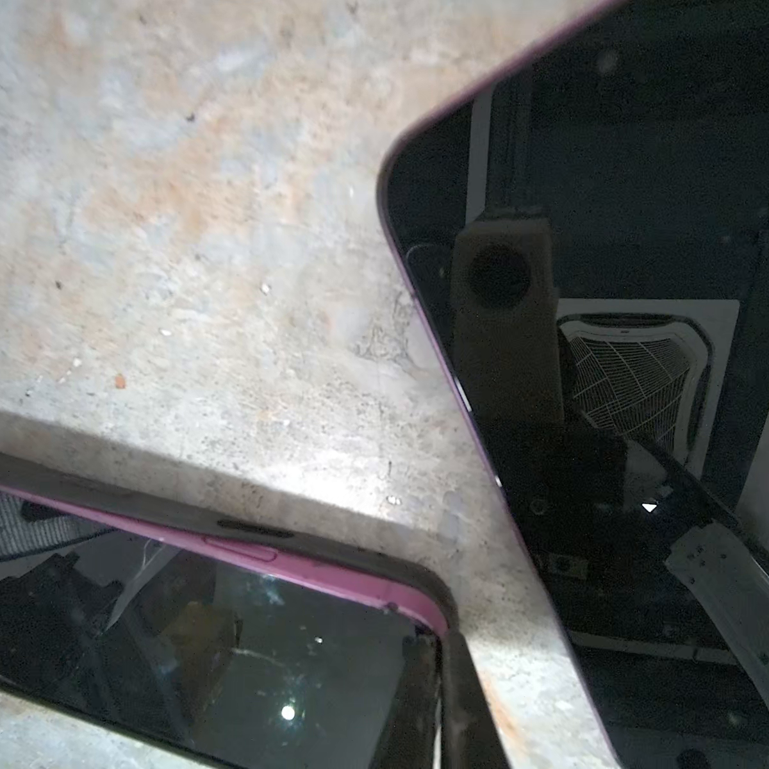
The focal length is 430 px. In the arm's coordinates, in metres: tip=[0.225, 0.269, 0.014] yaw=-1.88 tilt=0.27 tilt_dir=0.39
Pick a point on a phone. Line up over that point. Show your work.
Phone: at (631, 244)
Going straight down, the gripper lands at: (429, 632)
Offset right in the image ≈ 0.036 m
Offset up in the image ≈ 0.081 m
Image right, in the arm's axes = (cos(yaw), sin(yaw)) = (cos(-1.88), sin(-1.88)) = (-0.304, -0.953)
Image up, in the arm's axes = (-sin(yaw), cos(yaw)) = (0.953, -0.304)
Move = offset right × image right + offset up × image up = 0.036 × (-0.304, -0.953) + 0.081 × (0.953, -0.304) = (0.066, -0.059) m
New position = tip + move = (0.225, 0.269) + (0.066, -0.059) = (0.291, 0.210) m
Distance to move = √(0.066² + (-0.059)²) = 0.089 m
Lined up to begin with (within 0.02 m)? 0.089 ≥ 0.02, so no
